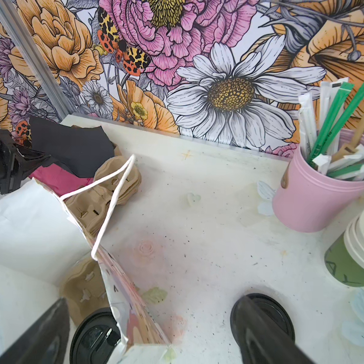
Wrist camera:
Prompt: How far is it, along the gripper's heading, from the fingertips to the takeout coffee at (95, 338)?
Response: About 3.5in, forward only.

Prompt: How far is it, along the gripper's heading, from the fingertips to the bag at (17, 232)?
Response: About 6.3in, forward only.

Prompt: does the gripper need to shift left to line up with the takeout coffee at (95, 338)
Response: Yep

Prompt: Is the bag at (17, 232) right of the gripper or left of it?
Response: Left.

